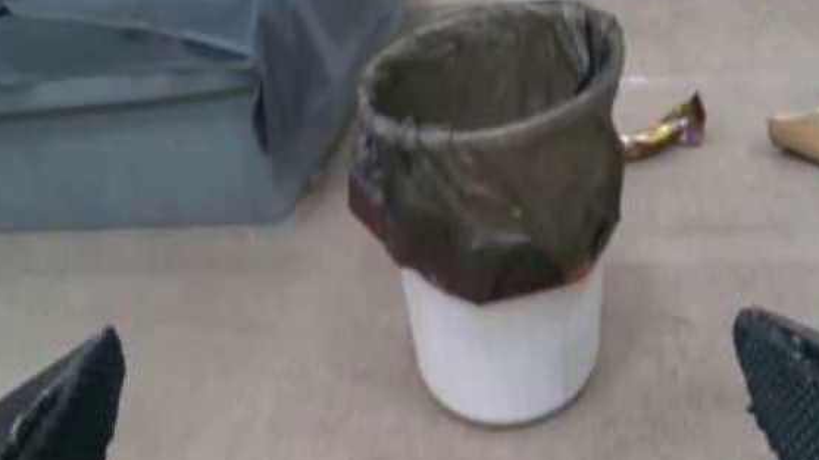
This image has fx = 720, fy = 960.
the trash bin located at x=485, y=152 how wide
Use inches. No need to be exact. 9
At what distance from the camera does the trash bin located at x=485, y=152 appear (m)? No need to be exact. 0.57
